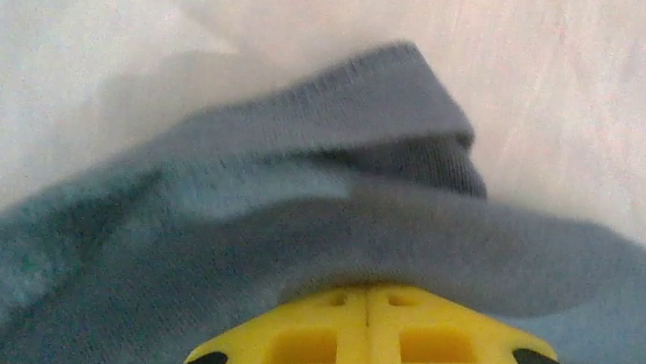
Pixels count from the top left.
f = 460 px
1. What's the left-right and up-down distance between where the gripper is pointing and the shirt at (347,151)?
left 0.6 centimetres, then up 2.6 centimetres
2. Along the direction of approach, how far does the shirt at (347,151) lie ahead of the tips?
1.5 centimetres
